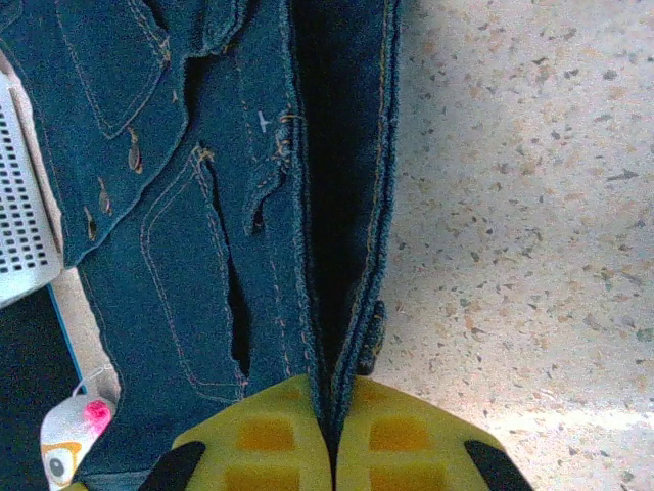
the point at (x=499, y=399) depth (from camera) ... 124 millimetres
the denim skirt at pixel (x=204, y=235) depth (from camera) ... 219 millimetres
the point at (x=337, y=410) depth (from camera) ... 73 millimetres
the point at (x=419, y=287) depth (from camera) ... 136 millimetres
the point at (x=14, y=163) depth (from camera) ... 488 millimetres
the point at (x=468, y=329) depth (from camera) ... 126 millimetres
